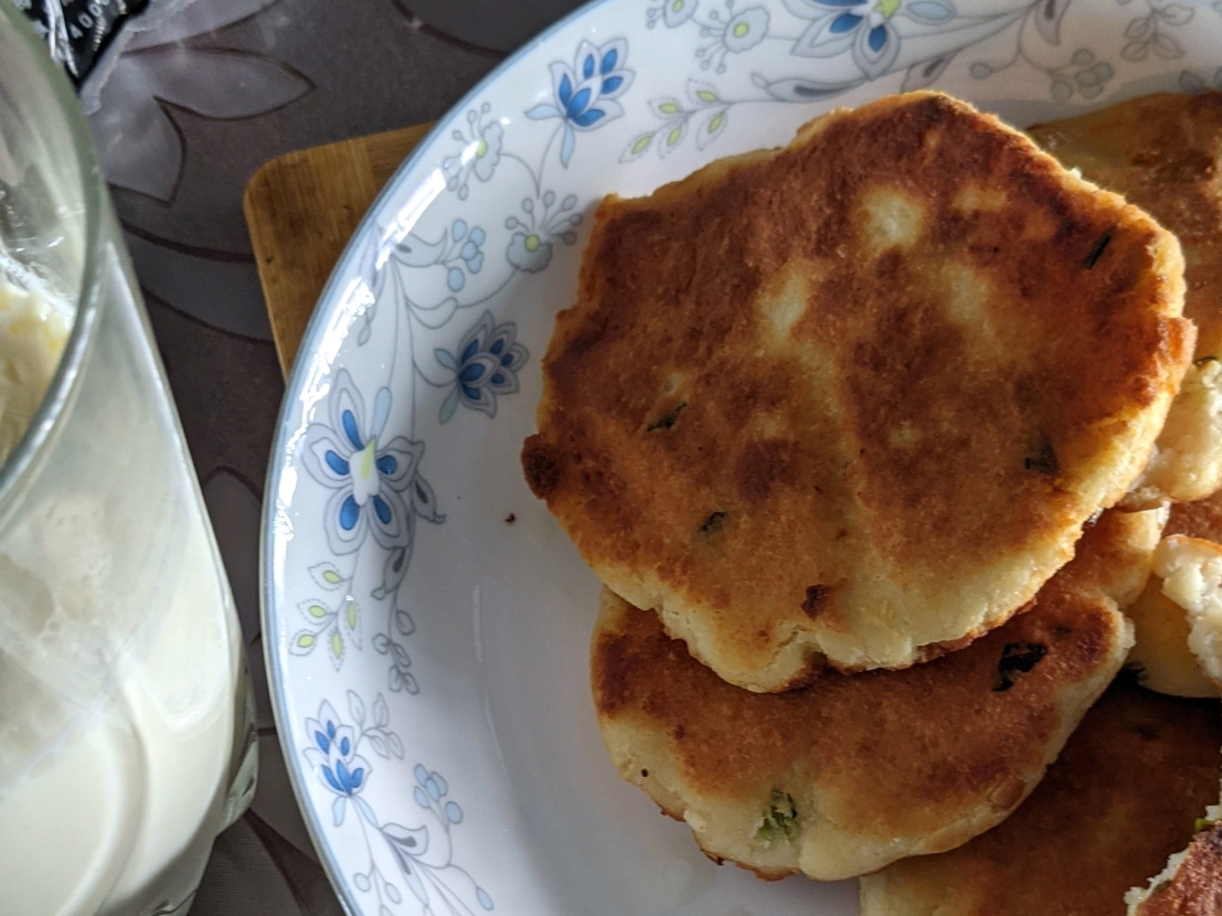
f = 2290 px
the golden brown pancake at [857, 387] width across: 4 inches.
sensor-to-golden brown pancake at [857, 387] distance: 13 inches.
